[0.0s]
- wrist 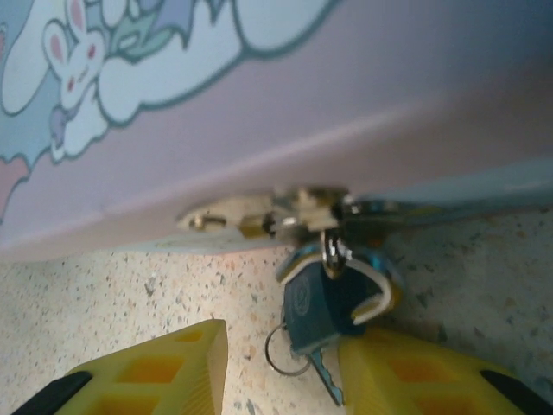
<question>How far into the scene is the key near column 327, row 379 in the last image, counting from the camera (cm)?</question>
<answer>9.8</answer>
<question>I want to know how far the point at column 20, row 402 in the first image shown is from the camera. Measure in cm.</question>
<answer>22.5</answer>
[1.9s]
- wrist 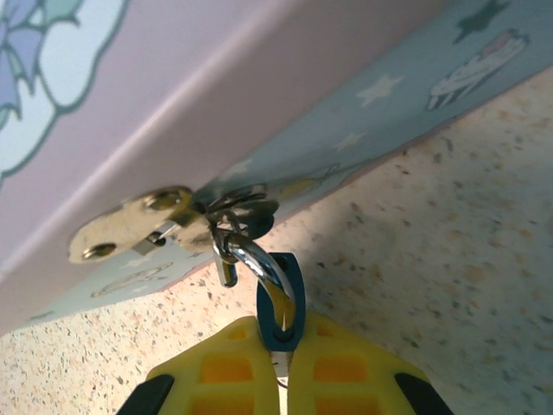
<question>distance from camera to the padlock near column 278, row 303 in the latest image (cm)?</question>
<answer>7.3</answer>
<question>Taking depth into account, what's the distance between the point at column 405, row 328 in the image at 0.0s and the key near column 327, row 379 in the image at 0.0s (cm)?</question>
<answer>2.8</answer>
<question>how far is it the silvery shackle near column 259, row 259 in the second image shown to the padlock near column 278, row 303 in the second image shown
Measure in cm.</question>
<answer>1.1</answer>
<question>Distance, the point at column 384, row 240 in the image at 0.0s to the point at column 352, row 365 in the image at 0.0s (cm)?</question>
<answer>3.4</answer>
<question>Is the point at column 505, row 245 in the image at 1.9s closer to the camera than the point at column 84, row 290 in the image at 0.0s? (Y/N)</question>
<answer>Y</answer>
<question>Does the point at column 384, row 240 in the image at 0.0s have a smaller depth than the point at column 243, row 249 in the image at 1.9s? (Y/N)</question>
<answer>N</answer>
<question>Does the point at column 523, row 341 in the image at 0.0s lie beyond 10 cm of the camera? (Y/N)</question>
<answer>N</answer>
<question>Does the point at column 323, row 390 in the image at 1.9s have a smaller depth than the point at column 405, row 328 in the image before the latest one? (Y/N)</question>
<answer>Y</answer>
